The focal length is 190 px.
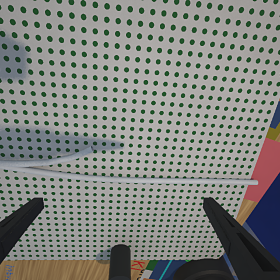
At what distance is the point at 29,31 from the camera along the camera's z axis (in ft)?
0.520

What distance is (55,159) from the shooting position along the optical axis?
19.9cm

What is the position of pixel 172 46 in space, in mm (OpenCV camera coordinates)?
(29, -83, 170)

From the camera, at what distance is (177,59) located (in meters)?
0.174

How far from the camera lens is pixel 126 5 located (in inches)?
6.14

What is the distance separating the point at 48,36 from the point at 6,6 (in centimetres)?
3.5

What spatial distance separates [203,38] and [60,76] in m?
0.132

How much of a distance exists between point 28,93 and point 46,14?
0.067 metres

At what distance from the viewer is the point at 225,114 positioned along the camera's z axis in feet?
0.647

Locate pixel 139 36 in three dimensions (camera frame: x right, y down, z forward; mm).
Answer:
(0, -89, 165)

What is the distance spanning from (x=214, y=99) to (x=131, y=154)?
102 mm

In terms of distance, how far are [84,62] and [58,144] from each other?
0.086 meters

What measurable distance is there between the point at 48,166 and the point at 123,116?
98 mm

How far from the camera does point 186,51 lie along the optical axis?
0.564ft

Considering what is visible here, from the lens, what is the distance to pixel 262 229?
0.587 m

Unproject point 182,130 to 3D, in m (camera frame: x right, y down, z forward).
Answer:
(0.045, -0.010, 0.201)

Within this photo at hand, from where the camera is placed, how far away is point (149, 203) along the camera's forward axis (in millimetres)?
235

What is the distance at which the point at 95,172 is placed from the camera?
21.3 cm
